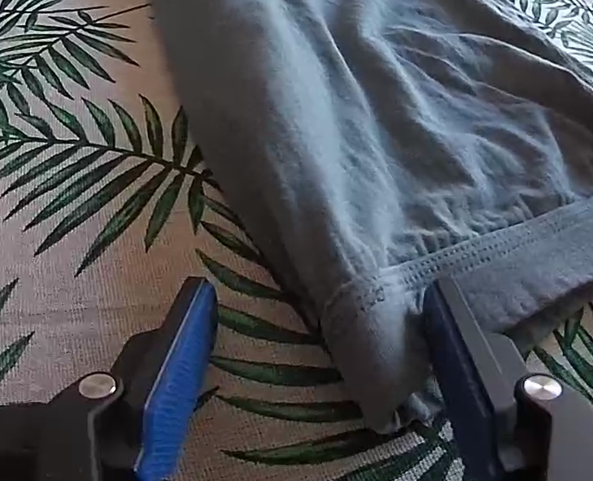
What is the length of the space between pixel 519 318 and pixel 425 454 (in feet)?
0.146

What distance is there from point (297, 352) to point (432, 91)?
11.6cm

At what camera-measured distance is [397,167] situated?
0.500 feet

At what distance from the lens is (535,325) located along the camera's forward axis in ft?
0.445

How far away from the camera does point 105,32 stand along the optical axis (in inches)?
8.00

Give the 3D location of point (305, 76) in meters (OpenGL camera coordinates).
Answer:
(0.003, 0.056, -0.166)

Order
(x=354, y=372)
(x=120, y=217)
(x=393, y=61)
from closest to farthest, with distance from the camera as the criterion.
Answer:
(x=354, y=372)
(x=120, y=217)
(x=393, y=61)

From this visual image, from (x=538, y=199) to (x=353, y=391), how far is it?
0.293ft

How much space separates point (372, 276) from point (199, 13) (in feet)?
0.437

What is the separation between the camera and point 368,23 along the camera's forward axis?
20.9 centimetres

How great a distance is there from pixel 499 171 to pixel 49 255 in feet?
0.465

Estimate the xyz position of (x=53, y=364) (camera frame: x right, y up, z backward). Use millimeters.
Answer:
(-60, -32, -112)

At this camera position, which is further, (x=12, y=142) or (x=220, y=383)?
(x=12, y=142)

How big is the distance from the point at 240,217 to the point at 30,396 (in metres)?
0.079

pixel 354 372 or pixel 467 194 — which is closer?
pixel 354 372

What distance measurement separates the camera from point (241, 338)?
0.125m

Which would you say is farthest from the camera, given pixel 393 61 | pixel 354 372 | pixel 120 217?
pixel 393 61

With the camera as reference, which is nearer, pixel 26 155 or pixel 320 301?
pixel 320 301

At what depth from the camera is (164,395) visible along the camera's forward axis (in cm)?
8.5

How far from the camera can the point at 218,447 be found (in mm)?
107

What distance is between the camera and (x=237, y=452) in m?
0.107

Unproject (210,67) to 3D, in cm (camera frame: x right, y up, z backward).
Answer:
(-3.1, 6.1, -17.0)

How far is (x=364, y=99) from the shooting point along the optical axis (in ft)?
0.565
